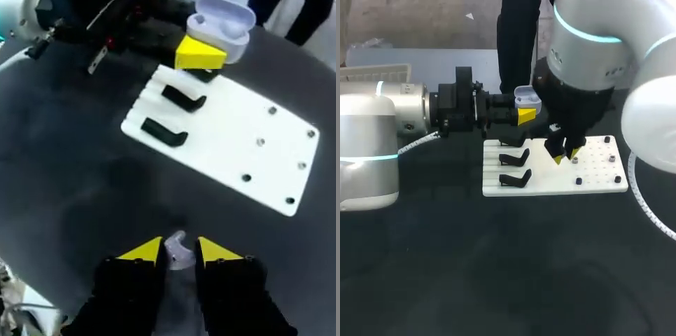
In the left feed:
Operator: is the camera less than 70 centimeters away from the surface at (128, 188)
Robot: Yes
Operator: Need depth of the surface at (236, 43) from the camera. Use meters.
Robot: 0.126
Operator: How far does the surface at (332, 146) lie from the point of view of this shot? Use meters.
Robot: 0.279
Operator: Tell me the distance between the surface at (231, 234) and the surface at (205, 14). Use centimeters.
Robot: 26.6
